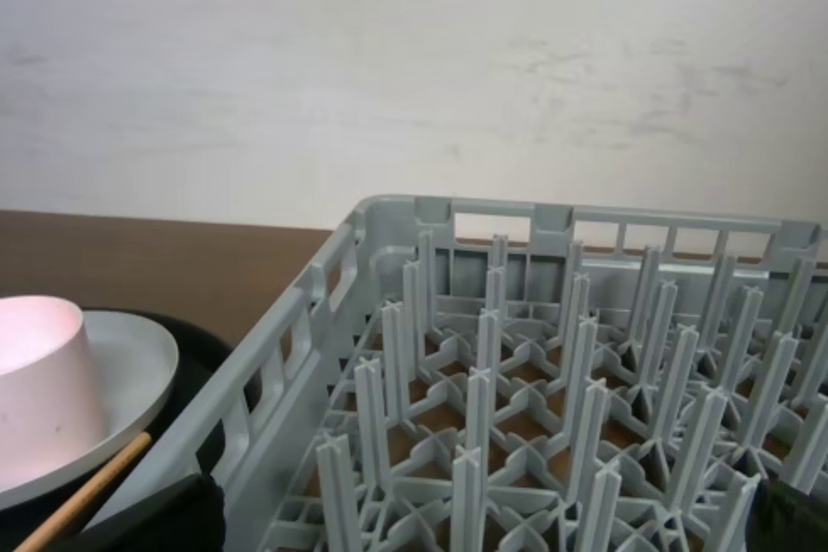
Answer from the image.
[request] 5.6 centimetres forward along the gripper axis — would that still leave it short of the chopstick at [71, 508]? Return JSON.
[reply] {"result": true}
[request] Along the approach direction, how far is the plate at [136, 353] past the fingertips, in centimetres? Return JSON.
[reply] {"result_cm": 27.0}
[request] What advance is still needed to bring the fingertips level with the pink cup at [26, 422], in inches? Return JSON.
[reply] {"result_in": 6.0}
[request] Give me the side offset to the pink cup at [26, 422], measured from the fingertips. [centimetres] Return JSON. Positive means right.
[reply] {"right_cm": -23.3}
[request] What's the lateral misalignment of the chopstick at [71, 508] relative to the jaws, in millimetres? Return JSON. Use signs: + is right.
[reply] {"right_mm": -209}
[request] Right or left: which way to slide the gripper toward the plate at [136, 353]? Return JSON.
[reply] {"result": "left"}
